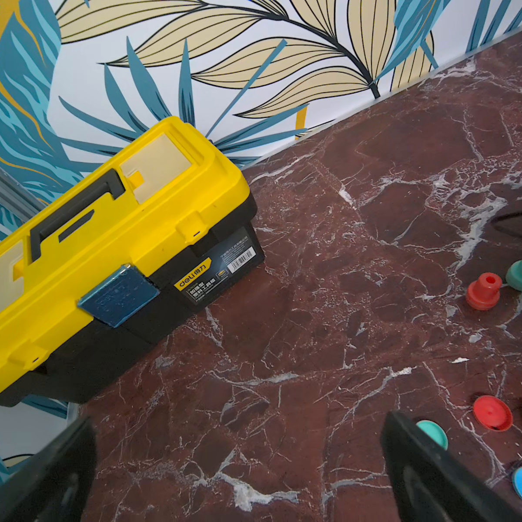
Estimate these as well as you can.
Relative to the yellow toolbox seen at (x=140, y=245), is steering to the right a move away from or toward it? Answer: away from
Reading the photo left to right like a line of English text, do you come to the red cap seen at (x=490, y=410) after or before the photo's centre? Answer: after
